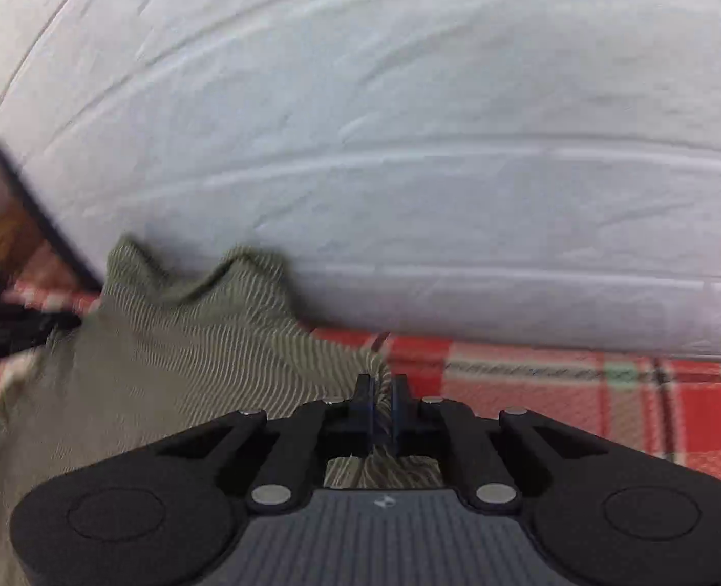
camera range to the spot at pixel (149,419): 197 millimeters.
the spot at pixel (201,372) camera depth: 205 millimeters.
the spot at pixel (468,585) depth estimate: 38 millimeters.
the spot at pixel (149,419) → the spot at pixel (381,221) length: 180 millimeters.
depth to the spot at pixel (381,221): 197 millimeters.
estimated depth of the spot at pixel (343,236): 215 millimeters.
